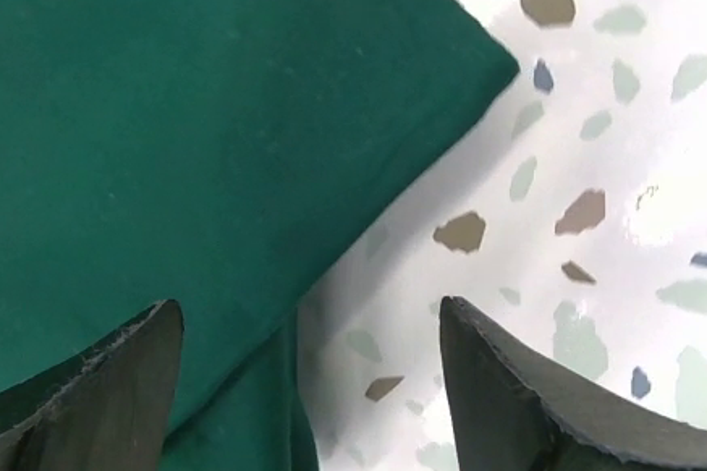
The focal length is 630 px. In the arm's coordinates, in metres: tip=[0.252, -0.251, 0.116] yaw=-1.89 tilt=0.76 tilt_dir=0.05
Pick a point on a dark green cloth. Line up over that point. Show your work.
Dark green cloth: at (136, 65)
Spot straight below the gripper: (407, 228)
Offset right in the image ≈ -0.066 m
Offset up in the image ≈ 0.058 m
Image right, in the arm's axes = (cos(yaw), sin(yaw)) = (cos(-1.89), sin(-1.89)) = (-0.314, -0.949)
Image up, in the arm's axes = (-sin(yaw), cos(yaw)) = (0.949, -0.314)
Move = offset right × image right + offset up × image up = -0.066 × (-0.314, -0.949) + 0.058 × (0.949, -0.314) = (0.076, 0.044) m
Goal = tip + move = (0.252, -0.251) + (0.076, 0.044) = (0.328, -0.207) m
Length of the move = √(0.076² + 0.044²) = 0.088 m
Already lined up (within 0.02 m)? 0.088 ≥ 0.02, so no
